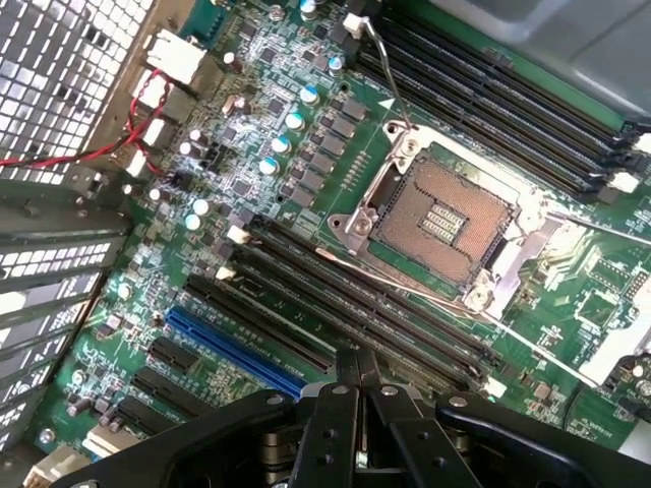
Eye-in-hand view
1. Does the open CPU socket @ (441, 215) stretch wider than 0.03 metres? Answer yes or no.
Yes
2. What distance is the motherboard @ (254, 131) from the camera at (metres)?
0.212 metres
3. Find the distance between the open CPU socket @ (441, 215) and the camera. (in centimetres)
20.7 centimetres
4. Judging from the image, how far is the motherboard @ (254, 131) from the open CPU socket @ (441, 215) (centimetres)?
10.8 centimetres
